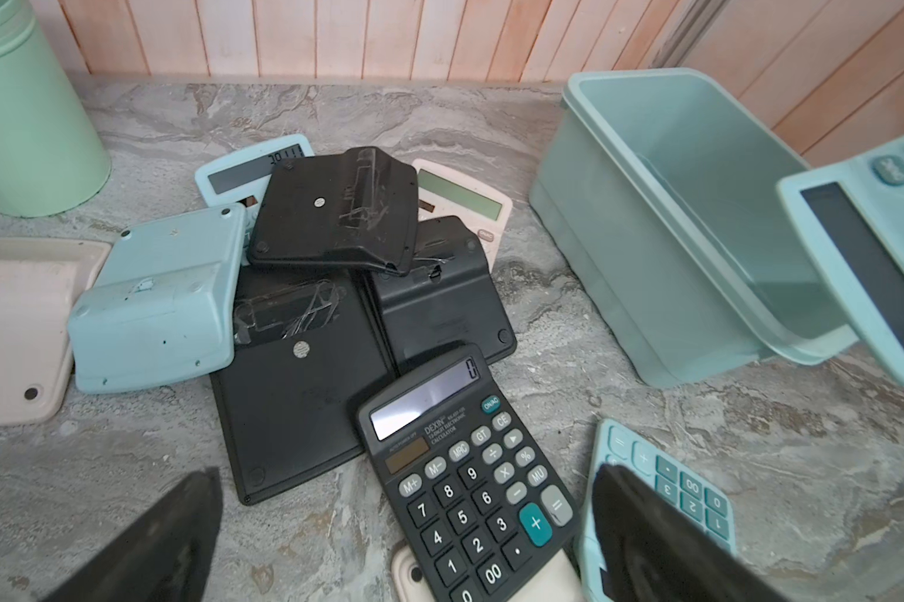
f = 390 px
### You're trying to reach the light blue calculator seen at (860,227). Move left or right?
Right, no doubt.

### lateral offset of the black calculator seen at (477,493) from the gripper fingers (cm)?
Should be 4.9 cm to the right.

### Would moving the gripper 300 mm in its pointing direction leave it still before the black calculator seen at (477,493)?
No

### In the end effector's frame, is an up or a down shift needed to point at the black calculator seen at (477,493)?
It's down in the gripper's frame.

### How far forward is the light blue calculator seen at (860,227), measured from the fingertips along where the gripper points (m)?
Approx. 0.130 m.

